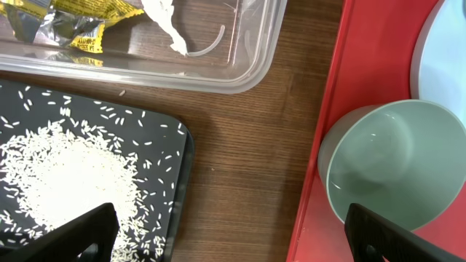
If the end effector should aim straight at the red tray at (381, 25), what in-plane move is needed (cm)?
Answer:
For a straight-on approach to the red tray at (381, 25), shift the end effector 13.0 cm right and 6.6 cm up.
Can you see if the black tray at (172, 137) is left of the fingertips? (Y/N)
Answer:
Y
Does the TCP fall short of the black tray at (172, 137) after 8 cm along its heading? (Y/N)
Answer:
Y
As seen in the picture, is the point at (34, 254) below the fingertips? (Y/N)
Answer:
Y.
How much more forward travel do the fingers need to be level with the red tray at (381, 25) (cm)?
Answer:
The red tray at (381, 25) lies ahead of the gripper tips, along the gripper axis, by 15.6 cm.
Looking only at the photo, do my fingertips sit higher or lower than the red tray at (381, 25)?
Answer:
The fingertips are lower in the photo.
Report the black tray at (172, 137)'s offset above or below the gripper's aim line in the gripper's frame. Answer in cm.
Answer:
The up/down move of the end effector in its own frame that lines it up with the black tray at (172, 137) is 2.6 cm down.
